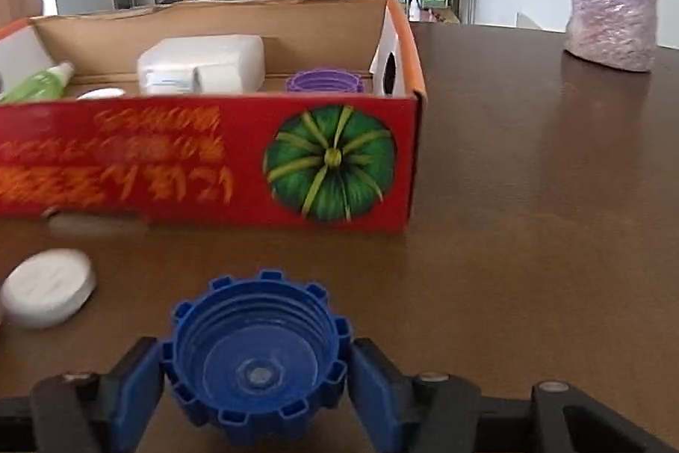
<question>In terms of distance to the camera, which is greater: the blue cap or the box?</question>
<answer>box</answer>
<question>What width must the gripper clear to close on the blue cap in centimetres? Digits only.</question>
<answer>4.4</answer>
